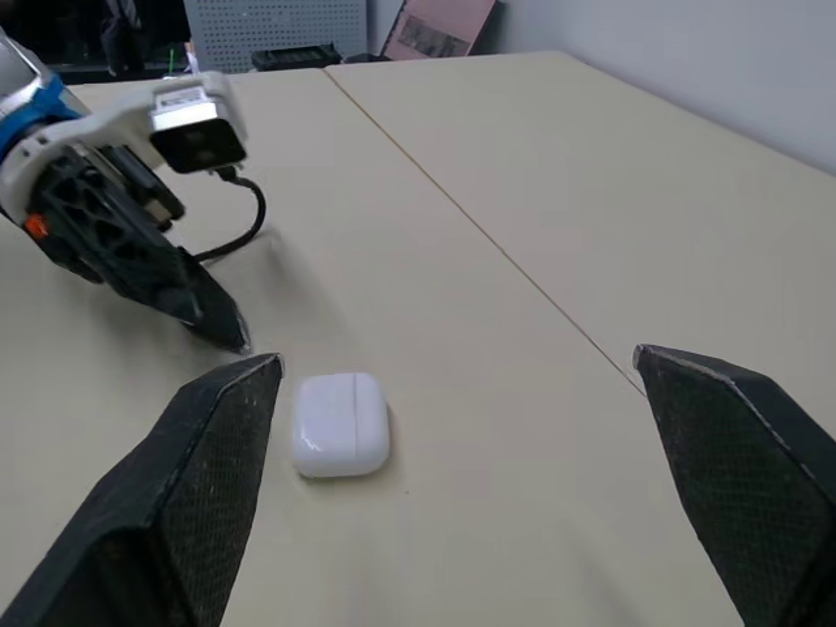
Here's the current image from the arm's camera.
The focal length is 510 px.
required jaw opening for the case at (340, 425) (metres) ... 0.041
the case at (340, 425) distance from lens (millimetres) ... 219
